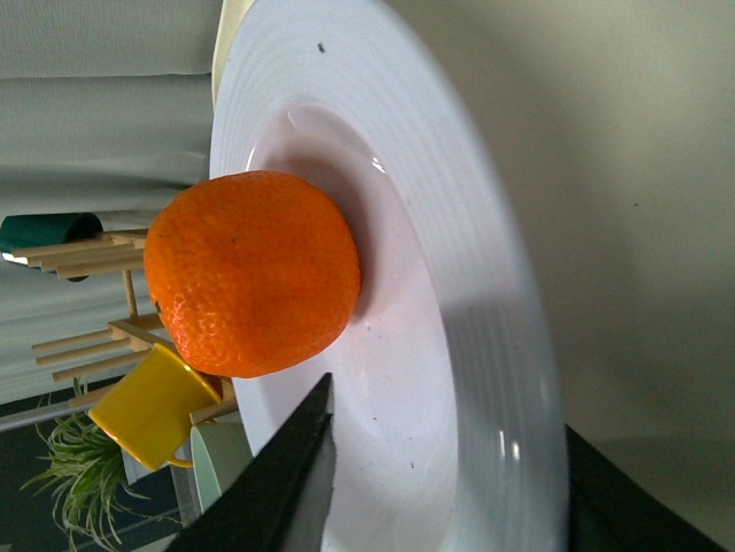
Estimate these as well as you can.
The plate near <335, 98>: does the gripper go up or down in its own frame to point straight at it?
Up
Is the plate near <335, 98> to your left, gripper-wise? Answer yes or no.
Yes
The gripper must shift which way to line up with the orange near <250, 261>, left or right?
Left
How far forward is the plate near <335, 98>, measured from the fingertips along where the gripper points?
4.5 cm
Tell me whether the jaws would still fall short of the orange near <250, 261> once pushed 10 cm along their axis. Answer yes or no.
No
